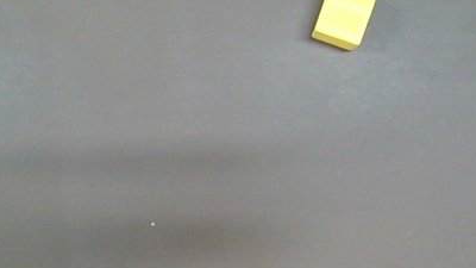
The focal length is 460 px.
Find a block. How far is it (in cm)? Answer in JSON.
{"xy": [343, 16], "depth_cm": 47.6}
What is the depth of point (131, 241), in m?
0.574
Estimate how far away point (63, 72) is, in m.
0.543
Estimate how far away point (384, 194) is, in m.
0.554
